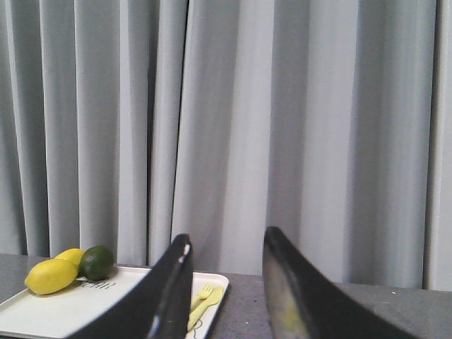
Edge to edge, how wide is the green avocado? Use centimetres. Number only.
6.5
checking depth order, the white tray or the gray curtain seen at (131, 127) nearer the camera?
white tray
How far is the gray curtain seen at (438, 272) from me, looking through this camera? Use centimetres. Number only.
69.3
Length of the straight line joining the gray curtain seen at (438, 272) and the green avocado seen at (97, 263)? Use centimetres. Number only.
68.1
